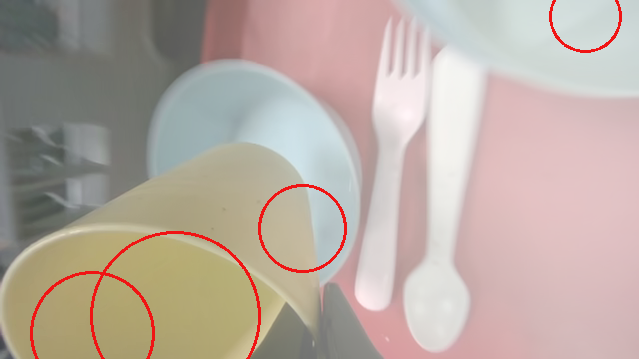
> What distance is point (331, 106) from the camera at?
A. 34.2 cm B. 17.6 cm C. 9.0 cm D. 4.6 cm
B.
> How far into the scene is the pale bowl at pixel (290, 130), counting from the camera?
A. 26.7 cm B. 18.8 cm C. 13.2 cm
B.
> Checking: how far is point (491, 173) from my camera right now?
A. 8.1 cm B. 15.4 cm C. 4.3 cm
B.
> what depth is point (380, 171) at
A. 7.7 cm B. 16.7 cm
B.
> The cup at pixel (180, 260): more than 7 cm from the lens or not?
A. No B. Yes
B.
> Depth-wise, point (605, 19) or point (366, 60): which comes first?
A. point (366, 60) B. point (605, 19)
B.
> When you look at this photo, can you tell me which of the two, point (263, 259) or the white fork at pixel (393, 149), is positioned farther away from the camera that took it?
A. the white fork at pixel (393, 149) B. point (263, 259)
A.
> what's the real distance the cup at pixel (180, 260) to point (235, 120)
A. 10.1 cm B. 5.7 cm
A.
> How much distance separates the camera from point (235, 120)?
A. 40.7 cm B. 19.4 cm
B.
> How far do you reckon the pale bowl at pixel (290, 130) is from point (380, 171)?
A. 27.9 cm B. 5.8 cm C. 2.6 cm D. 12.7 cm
B.
